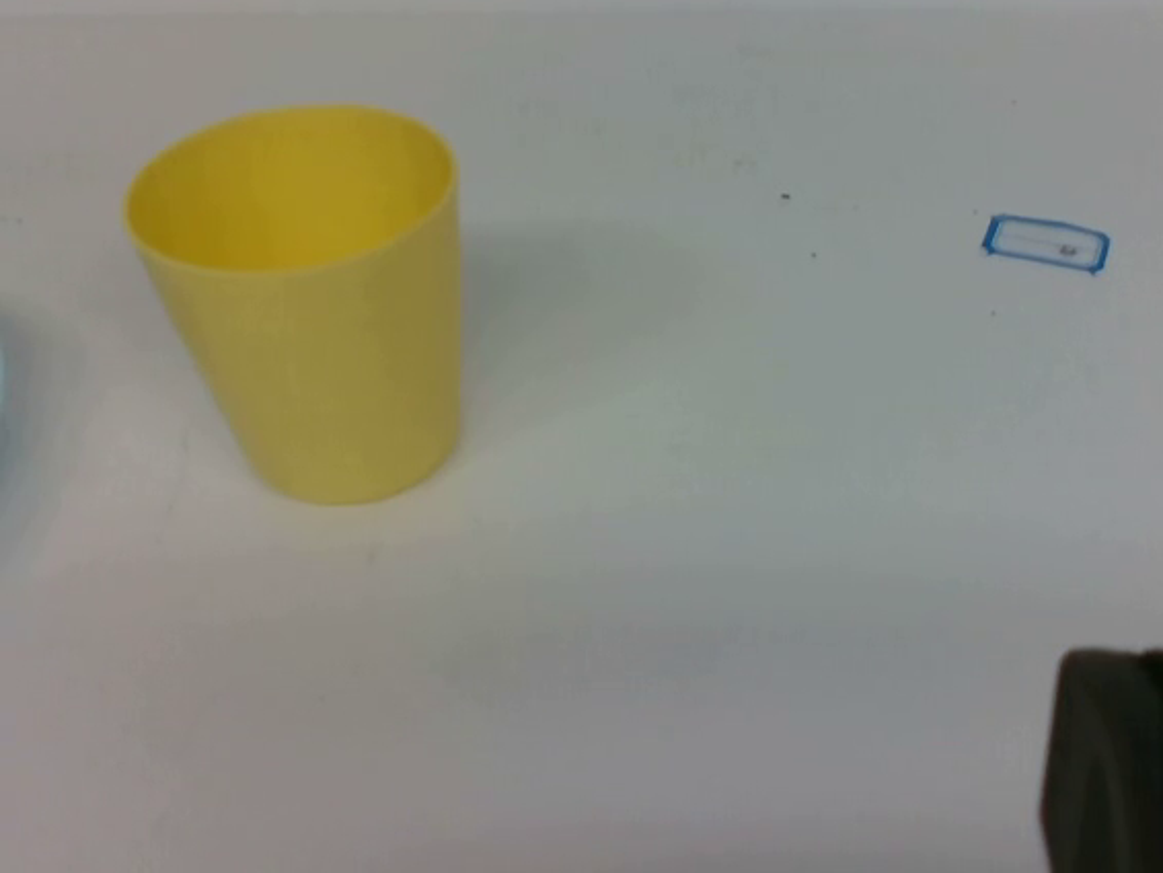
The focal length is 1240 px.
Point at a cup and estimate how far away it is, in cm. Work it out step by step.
Location: (294, 231)
Edges: (289, 110), (299, 498)
Span in pixels = sqrt((299 - 289)^2 + (498 - 110)^2) = 388 px
True span: about 10.2 cm
Depth = focal length * true span / span in pixels = 1240 * 10.2 / 388 = 32.6 cm
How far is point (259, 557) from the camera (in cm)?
30.4
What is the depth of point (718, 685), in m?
0.270
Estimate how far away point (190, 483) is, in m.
0.325
